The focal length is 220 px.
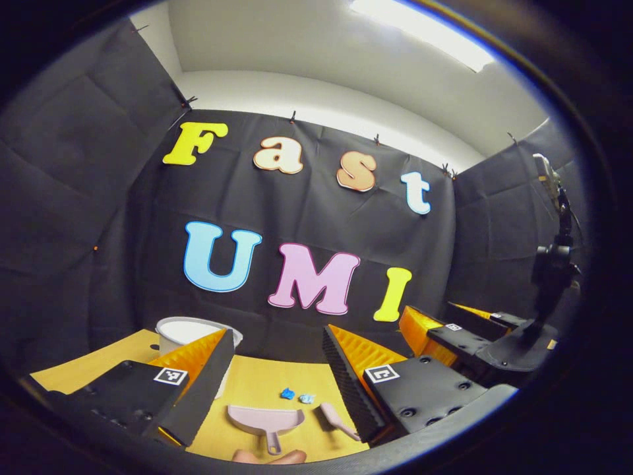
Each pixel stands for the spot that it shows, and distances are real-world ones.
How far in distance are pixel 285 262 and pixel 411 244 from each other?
609 millimetres

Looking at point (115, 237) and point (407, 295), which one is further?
point (407, 295)

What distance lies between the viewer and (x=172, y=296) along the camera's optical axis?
669 millimetres

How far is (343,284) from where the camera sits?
0.84 meters

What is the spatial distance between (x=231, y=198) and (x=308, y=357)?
84.0 centimetres

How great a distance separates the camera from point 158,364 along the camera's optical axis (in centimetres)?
6.4

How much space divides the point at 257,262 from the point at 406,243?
68.4 centimetres

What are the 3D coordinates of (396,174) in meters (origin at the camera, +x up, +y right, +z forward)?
(0.389, 0.459, 1.071)

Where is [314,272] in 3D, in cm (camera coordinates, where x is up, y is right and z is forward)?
(-15.6, -0.4, 83.3)

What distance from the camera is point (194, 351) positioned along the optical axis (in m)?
0.09

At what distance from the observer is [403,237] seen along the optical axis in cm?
94.7

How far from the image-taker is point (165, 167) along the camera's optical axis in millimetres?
774

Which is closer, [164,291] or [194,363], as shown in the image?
[194,363]

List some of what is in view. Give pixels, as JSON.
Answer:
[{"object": "little broom", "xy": [337, 421]}, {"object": "pink dustpan", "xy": [264, 419]}]

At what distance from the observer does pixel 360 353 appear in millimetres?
99

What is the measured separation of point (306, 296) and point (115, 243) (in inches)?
33.93

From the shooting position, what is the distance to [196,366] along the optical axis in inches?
2.85
